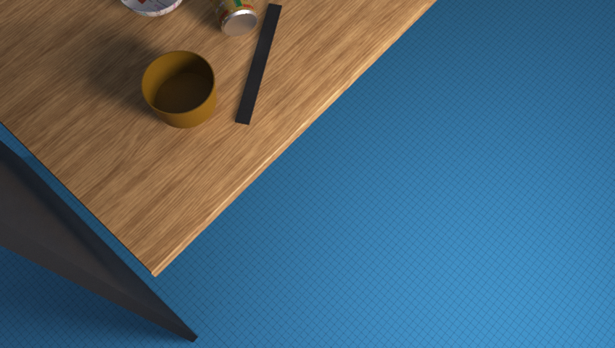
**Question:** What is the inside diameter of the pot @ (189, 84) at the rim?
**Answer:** approximately 12.6 cm

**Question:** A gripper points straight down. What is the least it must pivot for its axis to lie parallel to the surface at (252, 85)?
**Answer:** approximately 90°

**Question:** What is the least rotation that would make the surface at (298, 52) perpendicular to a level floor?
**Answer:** approximately 90°

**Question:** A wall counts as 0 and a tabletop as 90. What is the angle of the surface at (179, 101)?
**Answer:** approximately 90°

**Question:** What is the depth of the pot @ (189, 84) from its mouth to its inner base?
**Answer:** approximately 6.3 cm

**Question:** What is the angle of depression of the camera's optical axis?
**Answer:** approximately 69°

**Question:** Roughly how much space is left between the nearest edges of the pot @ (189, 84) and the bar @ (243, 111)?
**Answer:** approximately 4.3 cm

